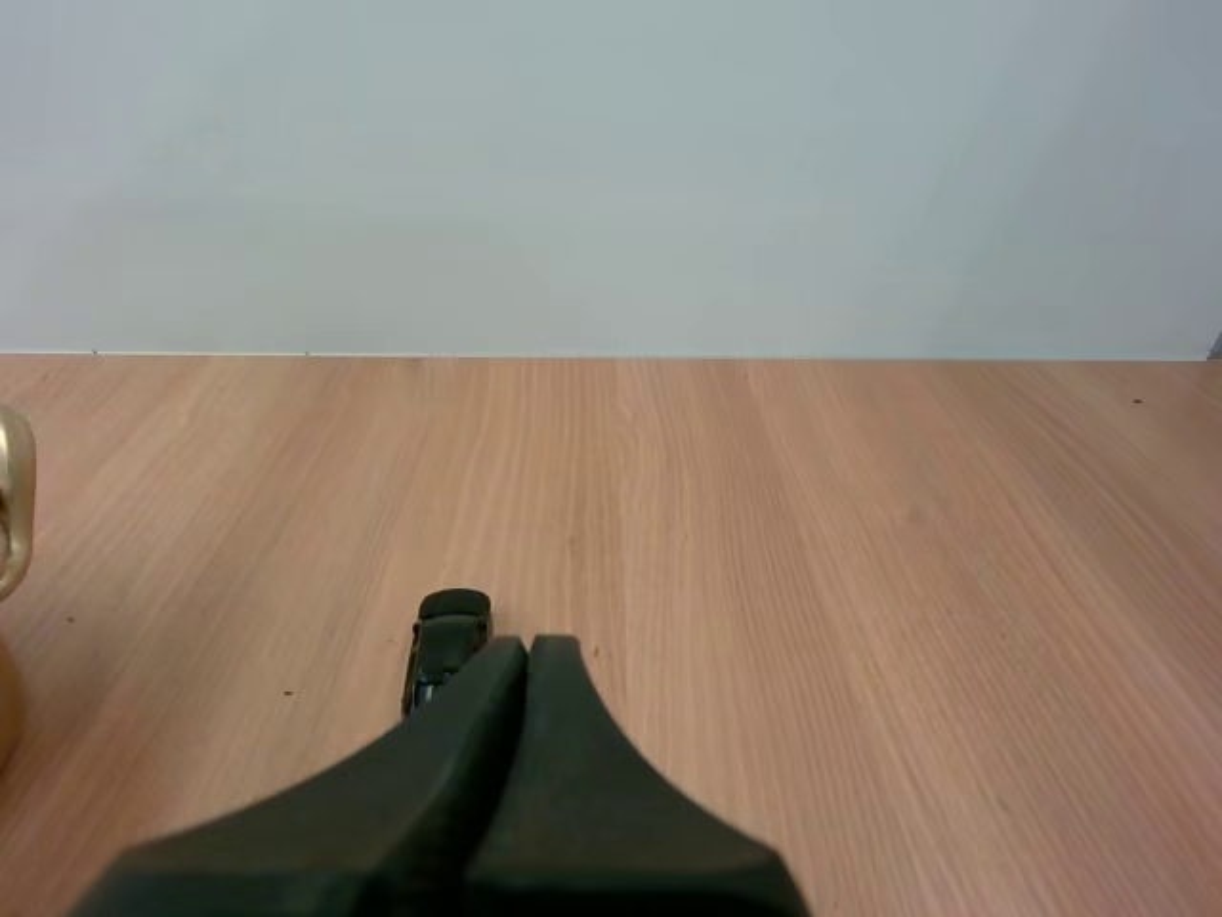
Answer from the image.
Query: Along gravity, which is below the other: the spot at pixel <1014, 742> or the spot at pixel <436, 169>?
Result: spot at pixel <1014, 742>
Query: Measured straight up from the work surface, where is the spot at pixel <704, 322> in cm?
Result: 2.5
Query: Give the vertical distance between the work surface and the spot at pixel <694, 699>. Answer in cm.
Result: 0.0
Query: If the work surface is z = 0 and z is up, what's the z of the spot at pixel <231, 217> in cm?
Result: 9.0
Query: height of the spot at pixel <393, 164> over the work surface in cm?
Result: 12.0
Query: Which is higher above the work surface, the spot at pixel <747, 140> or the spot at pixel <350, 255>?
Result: spot at pixel <747, 140>
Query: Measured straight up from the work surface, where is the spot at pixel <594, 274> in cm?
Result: 5.6
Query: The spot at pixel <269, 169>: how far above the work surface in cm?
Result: 11.7
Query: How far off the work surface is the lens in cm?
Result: 22.3
